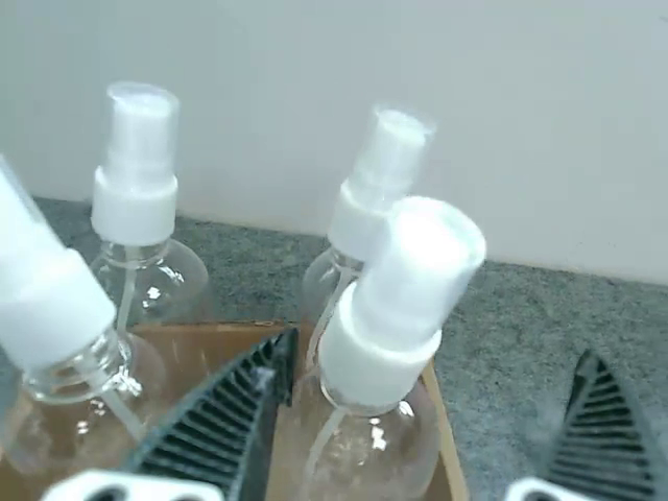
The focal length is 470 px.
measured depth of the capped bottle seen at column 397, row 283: 3.5in.
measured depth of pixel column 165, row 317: 6.5in.
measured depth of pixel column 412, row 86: 10.7in.
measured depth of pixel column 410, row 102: 10.9in.
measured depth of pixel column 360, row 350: 3.9in.
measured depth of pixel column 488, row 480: 7.8in.
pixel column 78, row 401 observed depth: 4.4in.
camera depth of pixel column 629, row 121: 10.4in.
